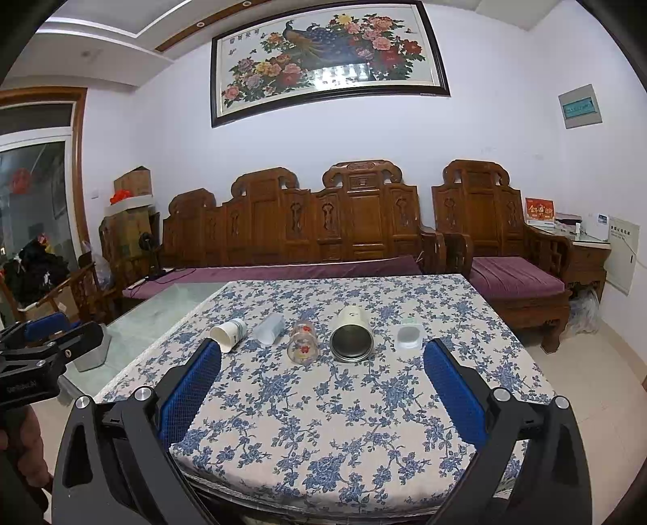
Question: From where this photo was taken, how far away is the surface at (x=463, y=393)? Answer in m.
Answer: I'd estimate 0.07 m.

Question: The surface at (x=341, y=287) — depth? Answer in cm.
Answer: That's 90 cm.

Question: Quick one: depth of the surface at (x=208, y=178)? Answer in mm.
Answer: I'd estimate 1780 mm.

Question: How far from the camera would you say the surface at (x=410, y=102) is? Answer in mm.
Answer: The camera is 1326 mm from the surface at (x=410, y=102).

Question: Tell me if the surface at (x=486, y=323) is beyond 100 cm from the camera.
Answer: No.

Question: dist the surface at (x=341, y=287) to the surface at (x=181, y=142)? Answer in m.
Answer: roughly 1.96 m

